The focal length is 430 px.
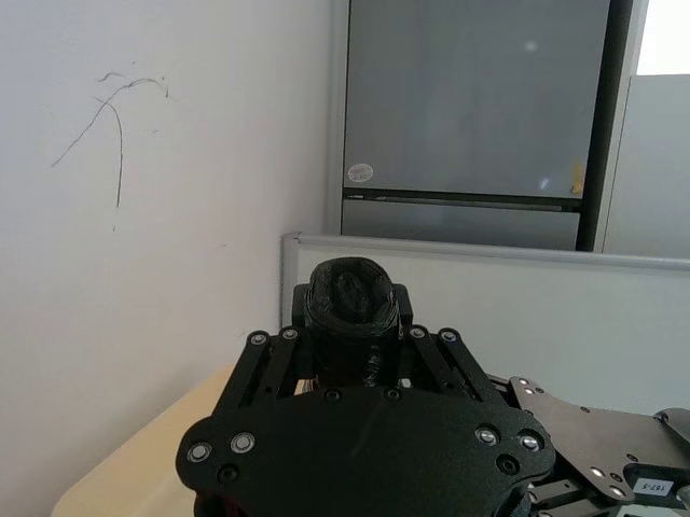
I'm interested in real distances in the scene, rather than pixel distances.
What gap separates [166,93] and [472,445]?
538mm

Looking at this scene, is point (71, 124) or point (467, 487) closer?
point (467, 487)

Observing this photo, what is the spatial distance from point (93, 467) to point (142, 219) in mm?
281

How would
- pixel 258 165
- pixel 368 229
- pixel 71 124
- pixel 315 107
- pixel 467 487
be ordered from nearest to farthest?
pixel 467 487
pixel 71 124
pixel 258 165
pixel 315 107
pixel 368 229

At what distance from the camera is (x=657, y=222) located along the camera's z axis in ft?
3.660

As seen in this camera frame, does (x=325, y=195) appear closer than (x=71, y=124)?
No

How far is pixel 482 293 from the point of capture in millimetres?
867

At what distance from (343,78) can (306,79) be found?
26.9 cm

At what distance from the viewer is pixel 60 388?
16.08 inches

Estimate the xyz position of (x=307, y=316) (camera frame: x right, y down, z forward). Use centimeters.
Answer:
(-1.4, 2.1, 16.2)

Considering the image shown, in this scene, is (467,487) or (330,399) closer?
(467,487)

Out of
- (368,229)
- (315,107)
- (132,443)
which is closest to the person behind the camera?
(132,443)

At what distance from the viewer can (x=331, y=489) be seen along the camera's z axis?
0.316 feet

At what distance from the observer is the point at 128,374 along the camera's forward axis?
1.657 ft

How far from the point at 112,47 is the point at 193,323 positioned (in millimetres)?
373

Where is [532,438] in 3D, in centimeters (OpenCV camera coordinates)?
(5.0, 4.7, 11.1)

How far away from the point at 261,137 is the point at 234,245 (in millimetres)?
211

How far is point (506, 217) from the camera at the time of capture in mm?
1227

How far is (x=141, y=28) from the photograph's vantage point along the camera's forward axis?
462 millimetres

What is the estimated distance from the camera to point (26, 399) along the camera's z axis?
373 millimetres

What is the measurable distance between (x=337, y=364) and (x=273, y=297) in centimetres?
78.6

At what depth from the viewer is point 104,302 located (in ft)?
1.491

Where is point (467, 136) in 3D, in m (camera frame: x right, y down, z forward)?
(0.354, -0.356, 1.214)
